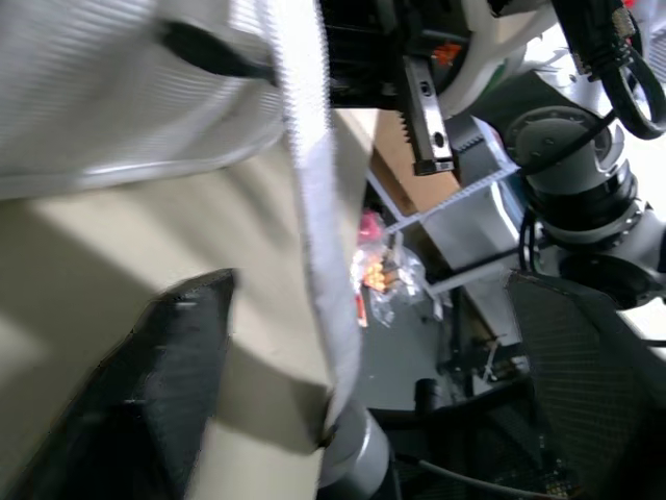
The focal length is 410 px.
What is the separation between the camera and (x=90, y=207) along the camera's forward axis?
0.353 feet

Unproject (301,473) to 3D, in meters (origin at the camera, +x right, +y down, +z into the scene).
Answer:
(-0.011, 0.072, 0.132)

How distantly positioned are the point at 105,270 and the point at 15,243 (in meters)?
0.020

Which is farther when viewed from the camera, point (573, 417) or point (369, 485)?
point (369, 485)

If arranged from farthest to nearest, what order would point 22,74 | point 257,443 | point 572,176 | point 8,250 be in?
point 572,176 > point 257,443 > point 8,250 > point 22,74

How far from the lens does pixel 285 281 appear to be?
16.6 centimetres

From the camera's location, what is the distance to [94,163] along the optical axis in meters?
0.106

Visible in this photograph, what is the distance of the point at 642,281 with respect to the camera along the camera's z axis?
0.880 feet

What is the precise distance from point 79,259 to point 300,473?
0.303 feet

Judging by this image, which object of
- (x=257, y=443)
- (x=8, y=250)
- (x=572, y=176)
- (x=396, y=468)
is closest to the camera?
(x=8, y=250)

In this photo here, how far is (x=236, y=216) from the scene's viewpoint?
0.514 feet

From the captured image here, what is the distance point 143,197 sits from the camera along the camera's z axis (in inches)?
4.82

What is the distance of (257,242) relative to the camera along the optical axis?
16.1 cm

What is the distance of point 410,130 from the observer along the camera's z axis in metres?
0.155

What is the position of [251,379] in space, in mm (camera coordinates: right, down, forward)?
(-27, 41, 129)

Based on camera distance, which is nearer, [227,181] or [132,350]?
[132,350]

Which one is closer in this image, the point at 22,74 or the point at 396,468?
the point at 22,74

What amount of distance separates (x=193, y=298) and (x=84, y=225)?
1.74 inches

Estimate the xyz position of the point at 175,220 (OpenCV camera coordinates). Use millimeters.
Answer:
(-51, -9, 129)

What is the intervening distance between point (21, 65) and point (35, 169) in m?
0.036

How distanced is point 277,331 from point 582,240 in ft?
0.800

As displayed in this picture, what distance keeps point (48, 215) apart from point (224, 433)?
0.073 metres

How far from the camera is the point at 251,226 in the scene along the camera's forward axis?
16.2 cm
